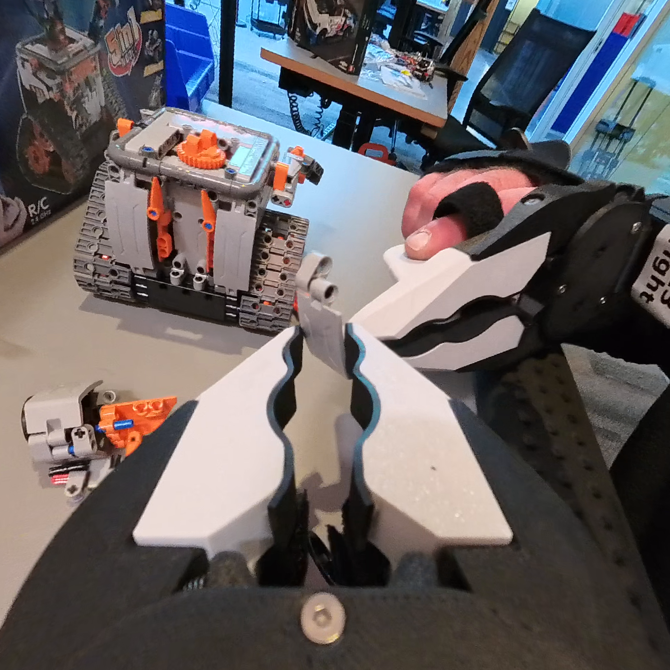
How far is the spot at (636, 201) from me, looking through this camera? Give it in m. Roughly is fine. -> 0.2 m.
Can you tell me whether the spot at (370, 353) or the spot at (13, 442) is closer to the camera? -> The spot at (370, 353).
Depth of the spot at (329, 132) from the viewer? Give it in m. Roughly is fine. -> 2.7 m.
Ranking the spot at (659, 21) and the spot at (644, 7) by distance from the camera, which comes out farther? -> The spot at (644, 7).
